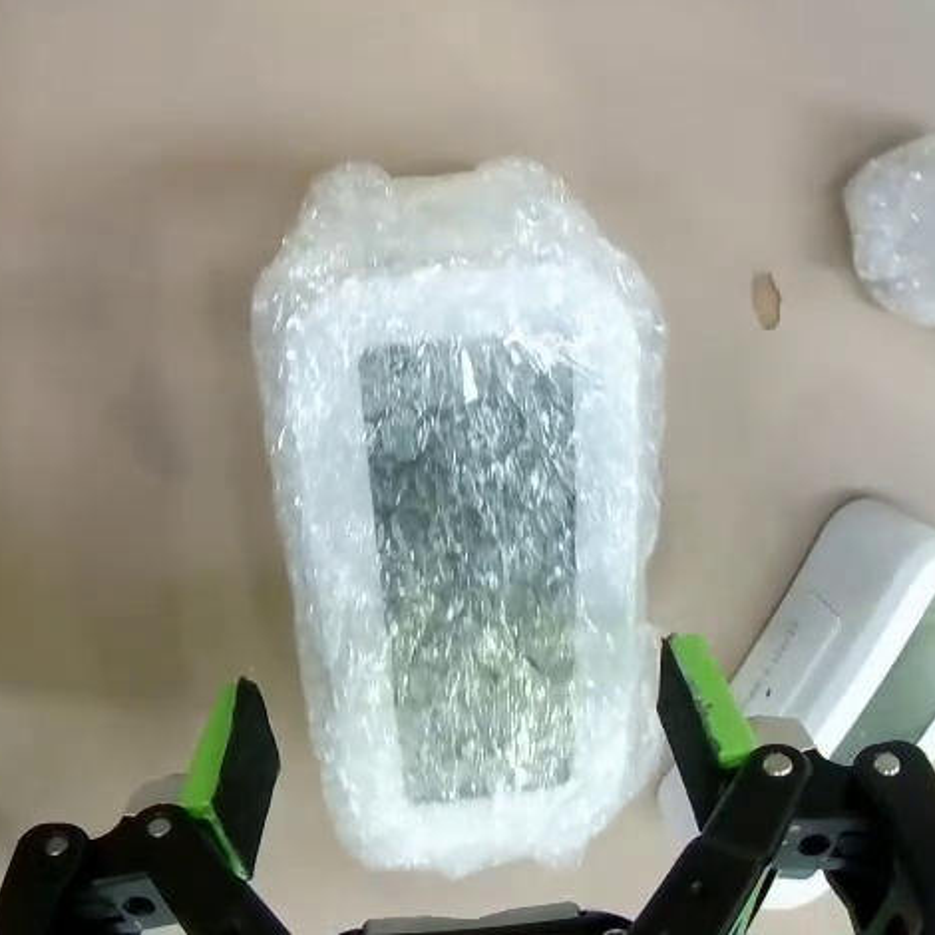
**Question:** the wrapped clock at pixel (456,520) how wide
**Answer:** about 8 cm

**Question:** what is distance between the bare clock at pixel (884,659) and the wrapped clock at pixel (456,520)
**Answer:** about 14 cm

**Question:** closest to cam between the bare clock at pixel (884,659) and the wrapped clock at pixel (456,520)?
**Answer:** the wrapped clock

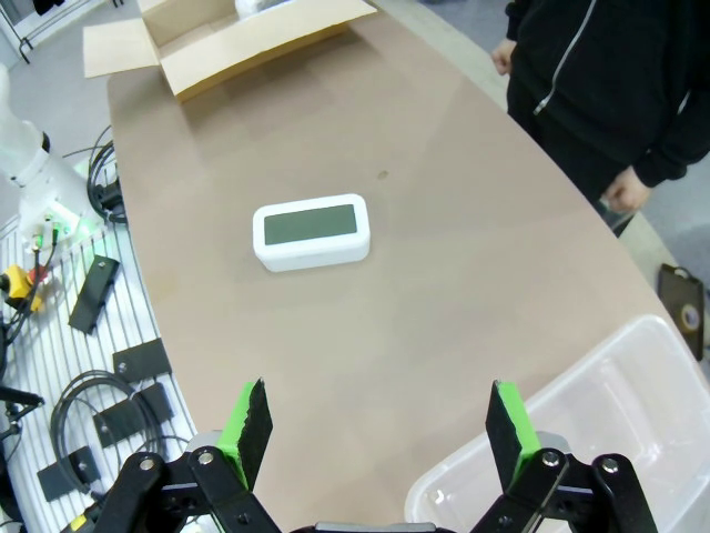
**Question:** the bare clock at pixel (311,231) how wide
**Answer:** about 7 cm

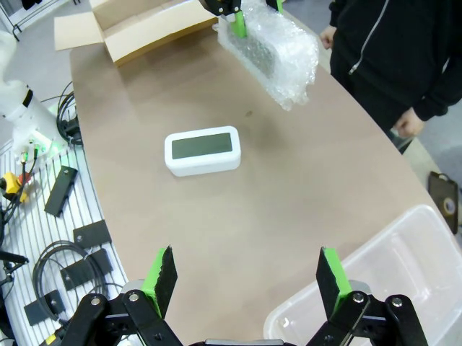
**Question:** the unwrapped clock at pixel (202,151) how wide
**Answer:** about 7 cm

